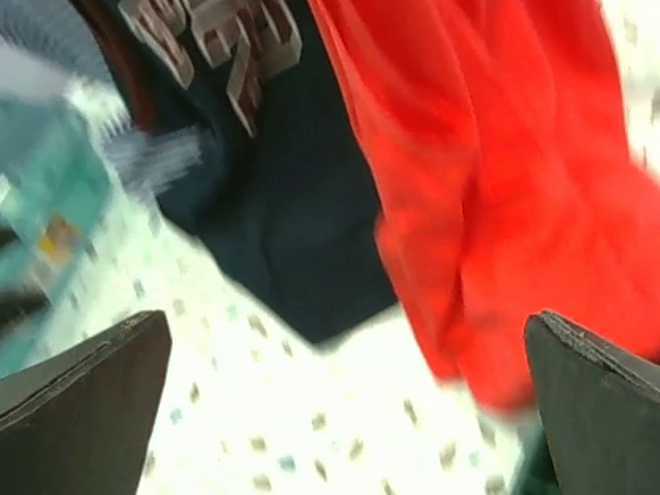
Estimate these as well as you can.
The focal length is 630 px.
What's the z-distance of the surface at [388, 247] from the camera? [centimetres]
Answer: Maybe 48.7 centimetres.
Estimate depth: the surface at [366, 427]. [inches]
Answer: Its depth is about 19.0 inches.
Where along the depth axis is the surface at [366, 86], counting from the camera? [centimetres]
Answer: Close to 33.1 centimetres.
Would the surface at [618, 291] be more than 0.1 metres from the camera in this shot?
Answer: Yes
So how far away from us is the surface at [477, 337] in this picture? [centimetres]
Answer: I'd estimate 42.0 centimetres.
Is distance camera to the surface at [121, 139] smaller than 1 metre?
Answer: Yes
